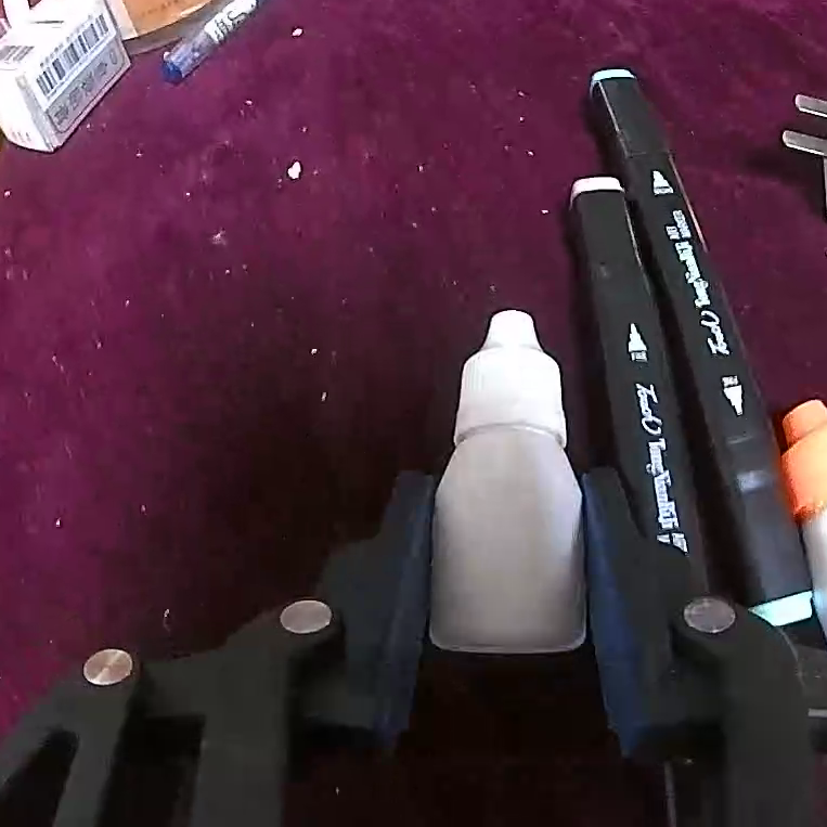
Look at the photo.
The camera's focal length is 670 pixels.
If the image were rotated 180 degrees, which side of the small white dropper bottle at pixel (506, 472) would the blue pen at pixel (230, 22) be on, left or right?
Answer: Right
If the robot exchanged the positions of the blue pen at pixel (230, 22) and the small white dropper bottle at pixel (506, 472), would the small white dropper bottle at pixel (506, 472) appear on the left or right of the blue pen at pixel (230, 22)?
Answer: Left
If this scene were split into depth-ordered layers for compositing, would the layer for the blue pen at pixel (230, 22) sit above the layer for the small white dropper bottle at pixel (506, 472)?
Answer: No
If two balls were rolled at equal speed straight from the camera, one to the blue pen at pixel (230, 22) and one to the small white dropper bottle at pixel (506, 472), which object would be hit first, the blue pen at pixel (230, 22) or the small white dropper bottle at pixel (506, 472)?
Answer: The small white dropper bottle
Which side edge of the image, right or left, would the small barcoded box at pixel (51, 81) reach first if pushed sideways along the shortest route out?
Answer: Left
